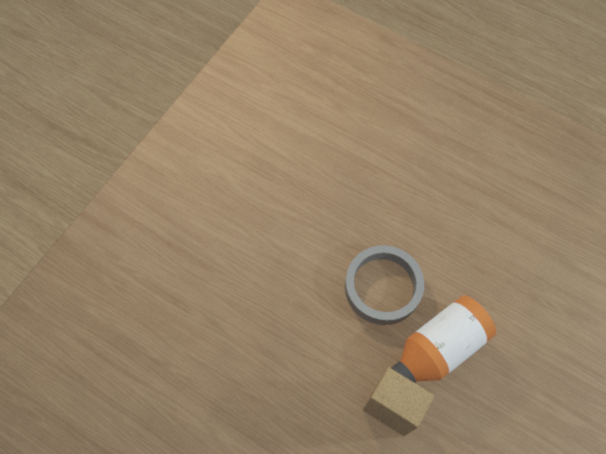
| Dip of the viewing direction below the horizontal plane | 67° |
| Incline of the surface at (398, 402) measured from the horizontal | 0° |
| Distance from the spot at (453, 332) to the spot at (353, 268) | 0.142 m |
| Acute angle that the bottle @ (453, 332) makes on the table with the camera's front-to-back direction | 51° |
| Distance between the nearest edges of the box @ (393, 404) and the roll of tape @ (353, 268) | 0.070 m |
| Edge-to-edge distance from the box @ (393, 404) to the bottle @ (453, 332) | 0.004 m |
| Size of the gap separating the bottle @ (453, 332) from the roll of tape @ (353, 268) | 0.022 m |
